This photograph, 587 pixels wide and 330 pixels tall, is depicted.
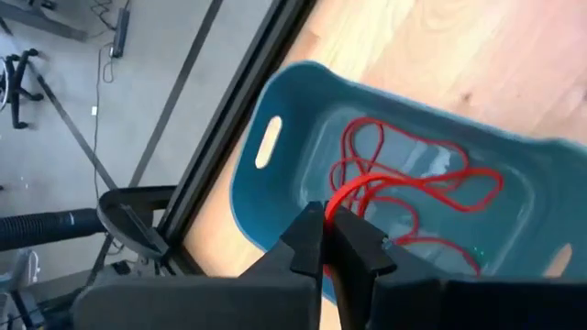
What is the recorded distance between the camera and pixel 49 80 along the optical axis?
7.846 feet

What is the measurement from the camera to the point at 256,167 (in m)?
0.184

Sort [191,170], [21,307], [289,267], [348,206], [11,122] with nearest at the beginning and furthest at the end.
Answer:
[289,267] → [348,206] → [191,170] → [21,307] → [11,122]

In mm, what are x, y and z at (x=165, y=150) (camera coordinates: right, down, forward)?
(-712, -95, 1618)

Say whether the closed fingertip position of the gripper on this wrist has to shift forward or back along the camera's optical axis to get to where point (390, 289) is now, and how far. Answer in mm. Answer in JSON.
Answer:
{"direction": "back", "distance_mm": 58}

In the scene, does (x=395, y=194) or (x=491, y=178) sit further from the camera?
(x=395, y=194)

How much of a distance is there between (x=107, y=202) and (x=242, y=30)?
4.113 feet

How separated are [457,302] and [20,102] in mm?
3690

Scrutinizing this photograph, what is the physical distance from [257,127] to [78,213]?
1603 mm

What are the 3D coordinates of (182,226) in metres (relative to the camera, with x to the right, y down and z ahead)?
(-0.106, 0.055, 0.279)

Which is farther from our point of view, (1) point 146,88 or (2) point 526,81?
(1) point 146,88

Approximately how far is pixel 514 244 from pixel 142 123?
74.70 inches

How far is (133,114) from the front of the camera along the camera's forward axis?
178.0 cm

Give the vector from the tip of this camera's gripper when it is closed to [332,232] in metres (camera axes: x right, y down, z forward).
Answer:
(0.001, 0.000, -0.020)

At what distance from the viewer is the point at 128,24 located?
181.6 cm

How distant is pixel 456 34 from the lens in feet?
0.563

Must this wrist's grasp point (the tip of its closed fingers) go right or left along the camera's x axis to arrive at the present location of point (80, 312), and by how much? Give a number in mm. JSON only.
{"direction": "left", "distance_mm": 36}

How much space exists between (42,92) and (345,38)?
3176 mm

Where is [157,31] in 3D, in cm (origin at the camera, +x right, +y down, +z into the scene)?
(-78.6, -77.4, 167.0)

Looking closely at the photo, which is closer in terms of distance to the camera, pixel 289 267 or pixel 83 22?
pixel 289 267

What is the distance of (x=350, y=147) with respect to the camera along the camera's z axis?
7.96 inches

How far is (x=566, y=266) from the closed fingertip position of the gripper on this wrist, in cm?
9.5

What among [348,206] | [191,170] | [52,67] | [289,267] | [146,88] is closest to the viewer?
[289,267]

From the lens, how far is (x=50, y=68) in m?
2.369

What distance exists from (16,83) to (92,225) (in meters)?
2.146

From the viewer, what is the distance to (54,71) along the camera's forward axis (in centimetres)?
233.0

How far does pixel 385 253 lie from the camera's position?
6.7cm
